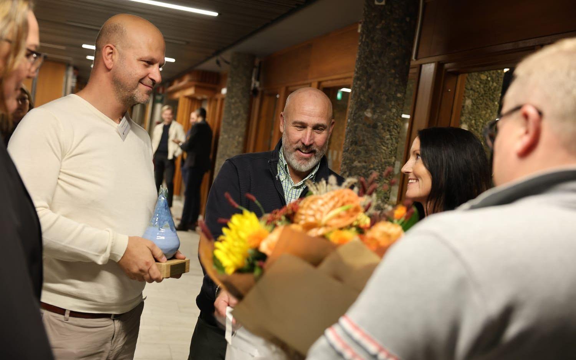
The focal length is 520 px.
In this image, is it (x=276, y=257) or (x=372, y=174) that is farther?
(x=372, y=174)

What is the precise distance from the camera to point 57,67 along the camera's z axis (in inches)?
723

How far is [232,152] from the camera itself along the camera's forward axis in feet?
33.0

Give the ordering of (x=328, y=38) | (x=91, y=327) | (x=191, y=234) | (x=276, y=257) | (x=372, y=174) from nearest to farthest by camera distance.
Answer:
1. (x=276, y=257)
2. (x=372, y=174)
3. (x=91, y=327)
4. (x=328, y=38)
5. (x=191, y=234)

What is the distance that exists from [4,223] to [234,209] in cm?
131

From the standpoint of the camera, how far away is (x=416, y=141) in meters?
2.34

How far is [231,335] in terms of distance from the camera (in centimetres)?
121

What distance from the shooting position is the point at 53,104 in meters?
1.85

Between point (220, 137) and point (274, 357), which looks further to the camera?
point (220, 137)

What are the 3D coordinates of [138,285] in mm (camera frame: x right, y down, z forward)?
(-587, 414, 2039)

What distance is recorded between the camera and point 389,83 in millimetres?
4359

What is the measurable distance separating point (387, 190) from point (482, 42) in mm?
3503

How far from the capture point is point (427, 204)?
2191mm

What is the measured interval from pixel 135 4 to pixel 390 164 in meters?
4.59

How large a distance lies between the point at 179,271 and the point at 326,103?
39.1 inches

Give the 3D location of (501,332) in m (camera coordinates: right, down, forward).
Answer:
(0.29, 0.21, 0.71)

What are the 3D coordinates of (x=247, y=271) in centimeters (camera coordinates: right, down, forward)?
(-8, 18, 103)

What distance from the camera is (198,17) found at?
7402 mm

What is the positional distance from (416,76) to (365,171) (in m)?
1.35

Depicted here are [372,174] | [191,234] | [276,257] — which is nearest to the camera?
[276,257]

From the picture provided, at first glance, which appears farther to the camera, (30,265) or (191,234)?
(191,234)

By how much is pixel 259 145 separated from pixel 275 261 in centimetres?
928

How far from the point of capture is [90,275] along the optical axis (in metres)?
1.88
